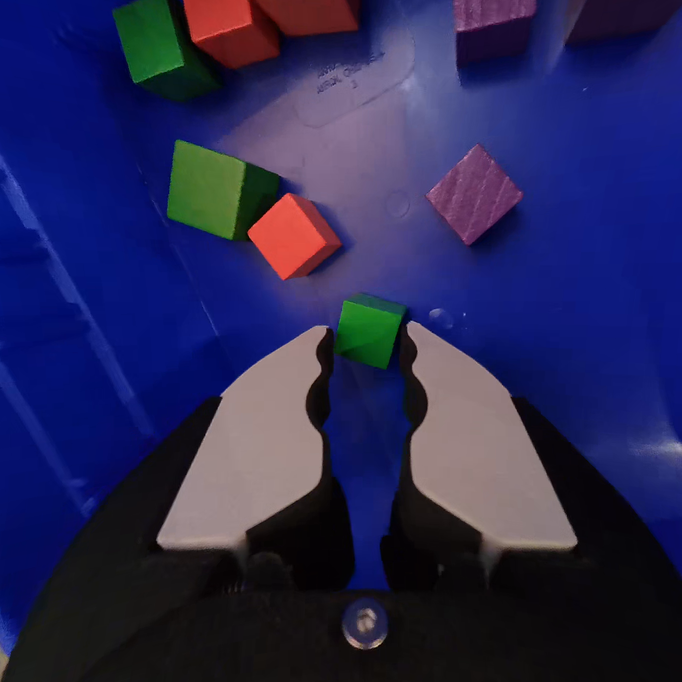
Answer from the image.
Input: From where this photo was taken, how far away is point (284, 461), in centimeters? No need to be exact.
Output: 8 centimeters
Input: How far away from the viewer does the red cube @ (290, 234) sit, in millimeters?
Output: 129 millimeters
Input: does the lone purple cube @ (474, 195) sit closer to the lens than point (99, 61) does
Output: yes
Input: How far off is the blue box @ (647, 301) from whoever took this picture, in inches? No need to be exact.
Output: 5 inches
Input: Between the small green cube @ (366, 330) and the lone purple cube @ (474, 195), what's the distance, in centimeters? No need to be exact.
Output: 5 centimeters
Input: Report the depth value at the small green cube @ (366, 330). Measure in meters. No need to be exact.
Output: 0.13 meters
